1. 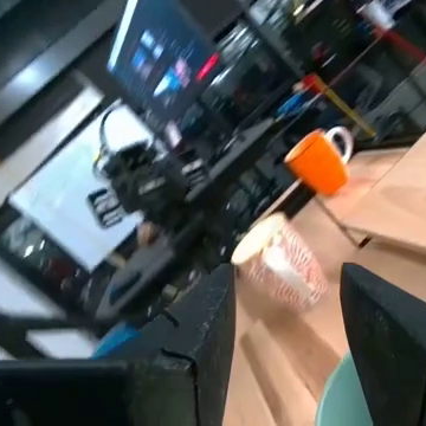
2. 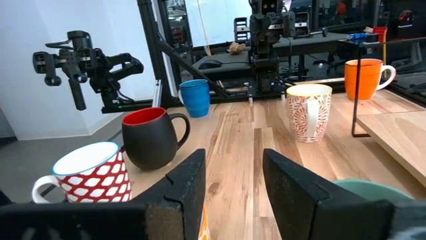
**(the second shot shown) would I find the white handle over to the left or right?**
Left.

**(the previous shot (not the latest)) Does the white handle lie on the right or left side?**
Right.

